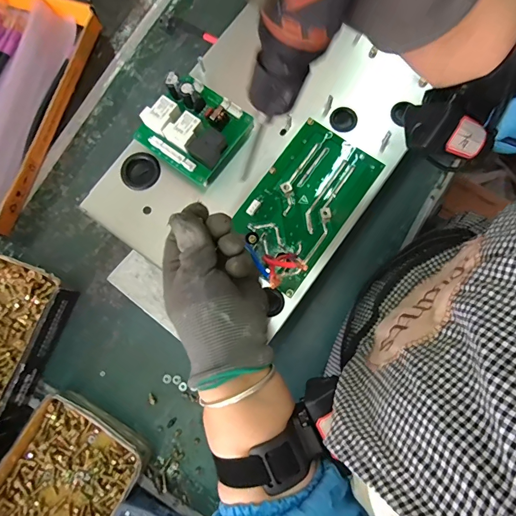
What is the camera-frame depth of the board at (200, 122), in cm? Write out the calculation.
Edges: (147, 106), (228, 162)
True size across the line of sight ~ 10.0 cm
Size in the image = sqrt((228 - 147)**2 + (162 - 106)**2) = 98 px
Focal length ~ 390 px
Depth = focal length * true size / size in the image = 390 * 10.0 / 98 = 39.8 cm
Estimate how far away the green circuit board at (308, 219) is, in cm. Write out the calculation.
Edges: (374, 157), (280, 289)
True size across the line of sight ~ 16.7 cm
Size in the image = sqrt((374 - 280)**2 + (289 - 157)**2) = 162 px
Depth = focal length * true size / size in the image = 390 * 16.7 / 162 = 40.2 cm
